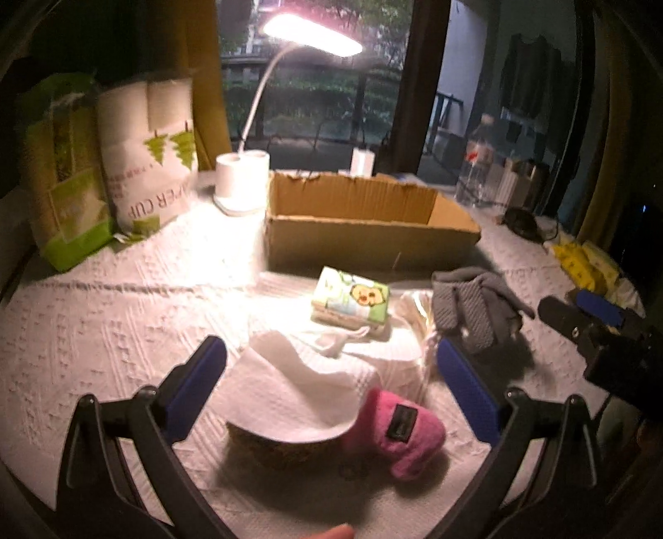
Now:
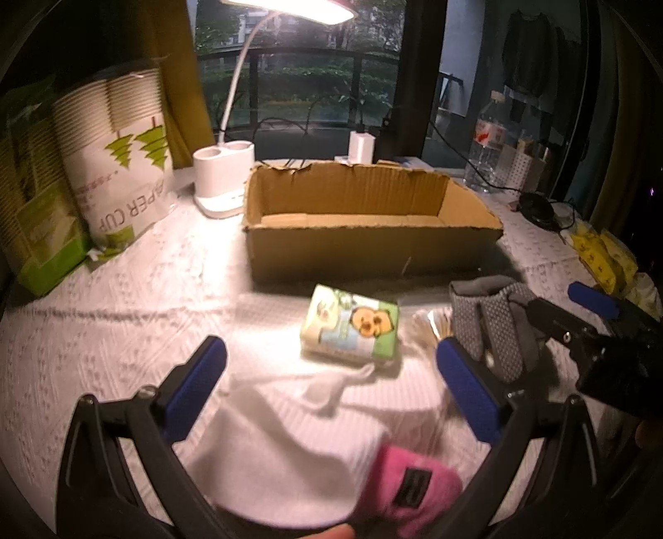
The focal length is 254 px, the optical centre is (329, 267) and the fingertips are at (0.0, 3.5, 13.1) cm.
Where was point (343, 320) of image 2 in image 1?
[344, 292]
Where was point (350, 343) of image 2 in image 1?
[350, 310]
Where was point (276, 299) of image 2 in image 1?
[290, 278]
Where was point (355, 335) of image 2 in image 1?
[354, 303]
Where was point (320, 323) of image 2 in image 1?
[327, 293]
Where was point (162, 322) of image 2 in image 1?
[188, 295]
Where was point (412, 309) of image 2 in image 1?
[401, 292]
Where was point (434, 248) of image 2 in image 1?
[420, 246]
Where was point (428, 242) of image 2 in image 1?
[416, 241]
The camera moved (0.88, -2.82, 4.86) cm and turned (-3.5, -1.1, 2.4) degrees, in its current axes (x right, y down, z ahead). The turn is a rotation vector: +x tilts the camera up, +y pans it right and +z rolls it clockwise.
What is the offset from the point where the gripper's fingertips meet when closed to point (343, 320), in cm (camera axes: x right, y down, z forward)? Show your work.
Same point in image 1: (344, 292)
Lens distortion: small
Corrected for the turn = (344, 292) rotated by (3.5, 1.1, -2.4) degrees = (350, 276)
Disparity in y = 276 - 320 = -44 px
Pixels from centre = 276 - 267 = 9 px
Depth = (focal length * move down - pixels from centre * move ahead) / disparity = (254 * (-2.82) - 9 * 4.86) / (-44) = (-716.28 - 43.74) / (-44) = -760.02 / (-44) = 17.3 cm
Right of the camera = (x - centre x) * depth / focal length = (343 - 329) * 17.3 / 254 = 1.0 cm
Down from the camera = (y - centre y) * depth / focal length = (320 - 267) * 17.3 / 254 = 3.6 cm
Offset = (right, down, depth) - fingertips = (1.0, 3.6, 17.3) - (0.0, 3.5, 13.1) = (1.0, 0.1, 4.2) cm
Would the fingertips close on that exact spot? no
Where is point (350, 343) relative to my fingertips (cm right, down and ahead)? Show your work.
Same point in image 1: (350, 310)
Lens distortion: small
Corrected for the turn = (350, 310) rotated by (3.5, 1.1, -2.4) degrees = (356, 293)
Disparity in y = 293 - 343 = -50 px
Pixels from centre = 293 - 267 = 26 px
Depth = (focal length * move down - pixels from centre * move ahead) / disparity = (254 * (-2.82) - 26 * 4.86) / (-50) = (-716.28 - 126.36) / (-50) = -842.64 / (-50) = 16.9 cm
Right of the camera ~ 1.4 cm
Down from the camera ~ 5.2 cm
Offset = (right, down, depth) - fingertips = (1.4, 5.2, 16.9) - (0.0, 3.5, 13.1) = (1.4, 1.7, 3.8) cm
Would the fingertips close on that exact spot? no
